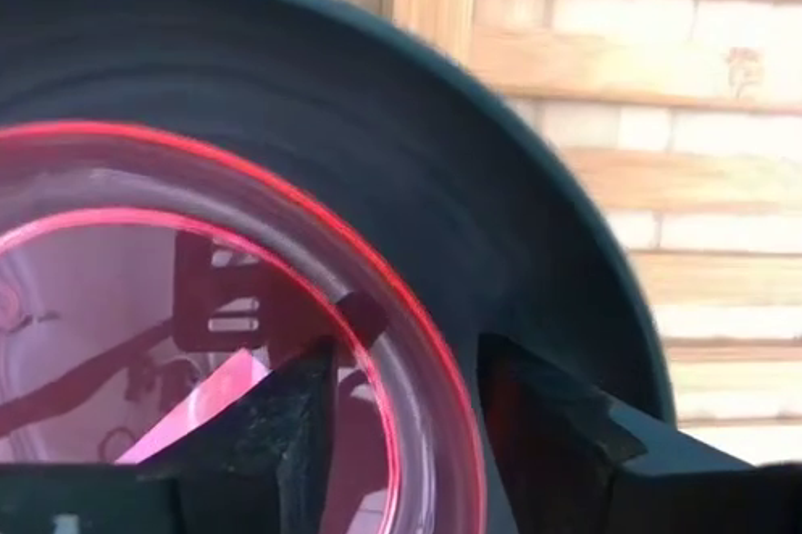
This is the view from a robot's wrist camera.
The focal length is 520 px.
sideways offset of the smaller translucent red plate located at 144,315 from fingertips - Left by 57 mm.
